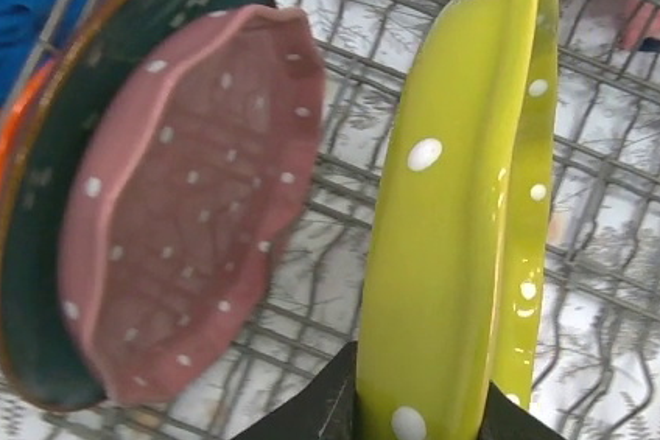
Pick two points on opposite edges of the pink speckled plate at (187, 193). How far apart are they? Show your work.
Actual size ≈ 16.2 cm
Opposite edges: (103, 383), (271, 10)
Apparent size = sqrt((271 - 103)^2 + (383 - 10)^2) = 409 px
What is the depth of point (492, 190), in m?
0.097
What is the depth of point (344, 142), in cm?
39.6
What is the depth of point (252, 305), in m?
0.372
